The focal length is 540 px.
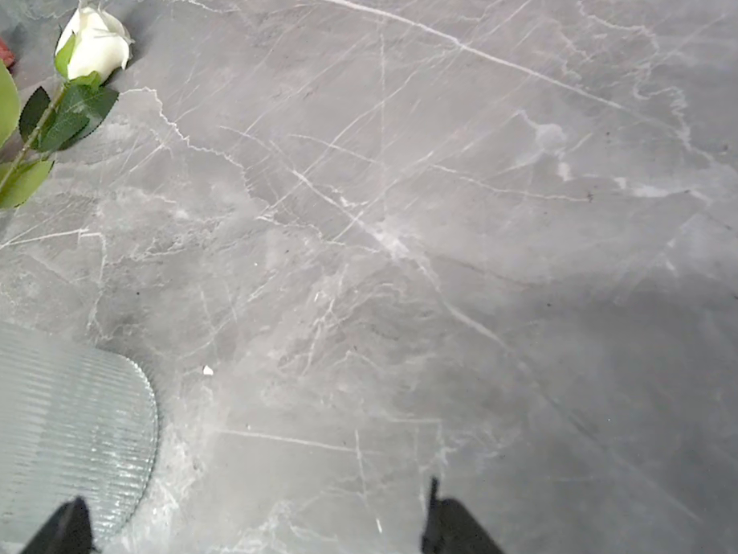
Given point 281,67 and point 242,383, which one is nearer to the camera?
point 242,383

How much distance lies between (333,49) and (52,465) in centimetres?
23.6

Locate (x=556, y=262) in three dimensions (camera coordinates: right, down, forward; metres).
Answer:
(0.065, -0.006, 0.216)

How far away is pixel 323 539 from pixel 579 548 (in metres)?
0.083

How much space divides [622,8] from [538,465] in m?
0.174

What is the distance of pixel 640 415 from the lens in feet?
0.629

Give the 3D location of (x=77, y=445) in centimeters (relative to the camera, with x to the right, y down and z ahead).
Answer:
(-11.8, 6.4, 20.6)

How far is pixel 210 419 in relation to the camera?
0.243 metres

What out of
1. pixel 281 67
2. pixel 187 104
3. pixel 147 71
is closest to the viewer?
pixel 281 67

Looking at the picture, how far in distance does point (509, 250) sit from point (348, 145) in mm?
91

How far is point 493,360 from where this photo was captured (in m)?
0.212

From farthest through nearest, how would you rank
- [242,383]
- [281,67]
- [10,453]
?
[281,67] → [242,383] → [10,453]

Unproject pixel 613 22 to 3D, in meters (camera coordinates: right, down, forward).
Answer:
(0.097, -0.099, 0.240)

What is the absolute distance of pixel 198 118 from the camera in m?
0.318

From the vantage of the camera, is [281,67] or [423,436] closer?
[423,436]

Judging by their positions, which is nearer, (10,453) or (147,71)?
(10,453)

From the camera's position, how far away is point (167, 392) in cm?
25.6

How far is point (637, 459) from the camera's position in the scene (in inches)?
7.43

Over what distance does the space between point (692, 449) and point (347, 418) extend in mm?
107

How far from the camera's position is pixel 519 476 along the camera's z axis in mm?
197

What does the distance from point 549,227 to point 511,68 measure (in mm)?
74

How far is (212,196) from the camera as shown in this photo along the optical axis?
0.290m

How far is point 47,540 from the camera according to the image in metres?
0.075
